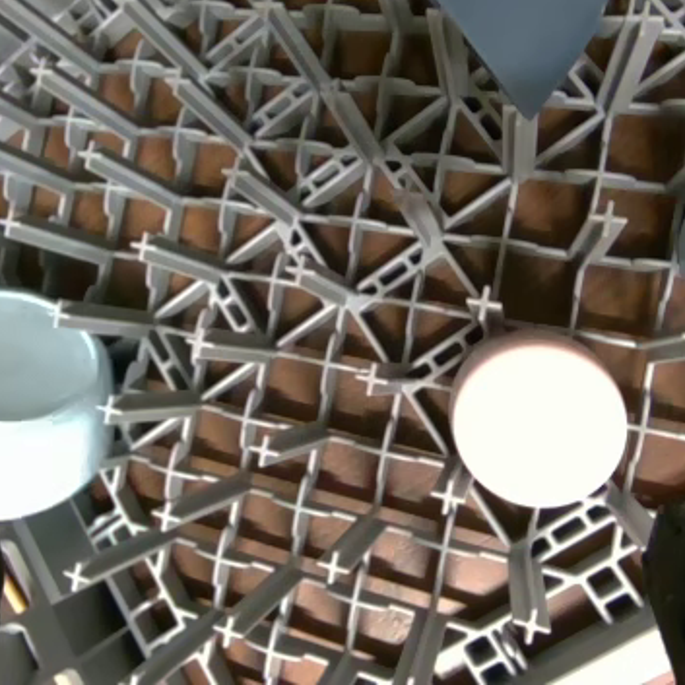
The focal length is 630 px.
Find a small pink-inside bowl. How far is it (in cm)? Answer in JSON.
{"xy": [540, 418], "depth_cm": 21.3}
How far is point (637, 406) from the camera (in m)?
0.297
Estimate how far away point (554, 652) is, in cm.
29.7
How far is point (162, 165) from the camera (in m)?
0.373
